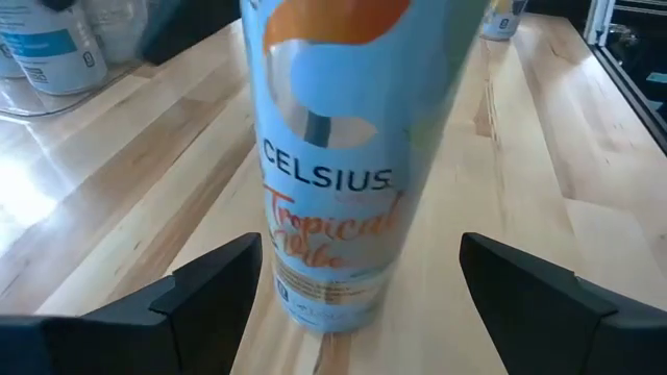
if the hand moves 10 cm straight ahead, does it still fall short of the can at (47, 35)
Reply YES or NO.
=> YES
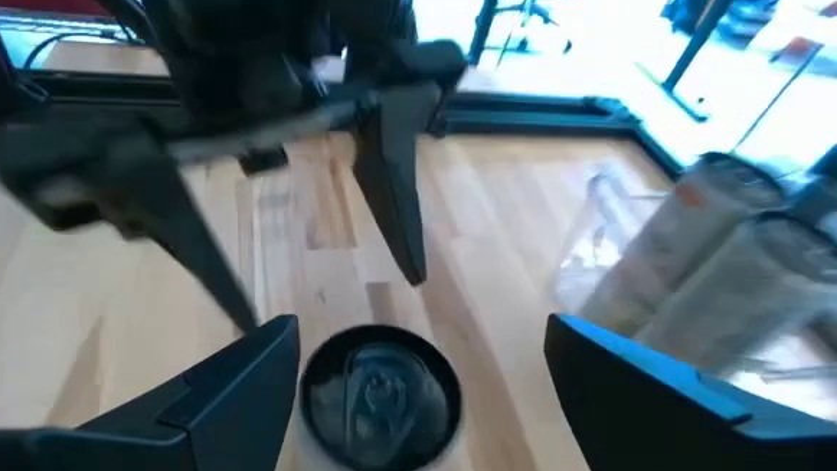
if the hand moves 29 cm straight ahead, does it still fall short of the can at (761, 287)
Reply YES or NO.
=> NO
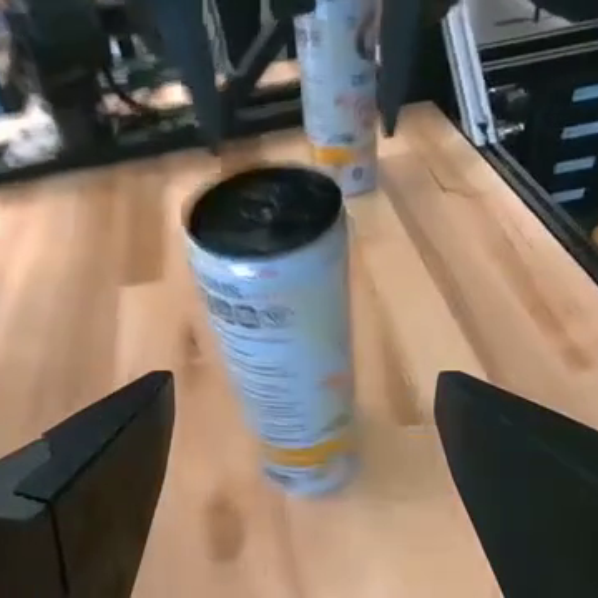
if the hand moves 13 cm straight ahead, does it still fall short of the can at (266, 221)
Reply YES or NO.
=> NO
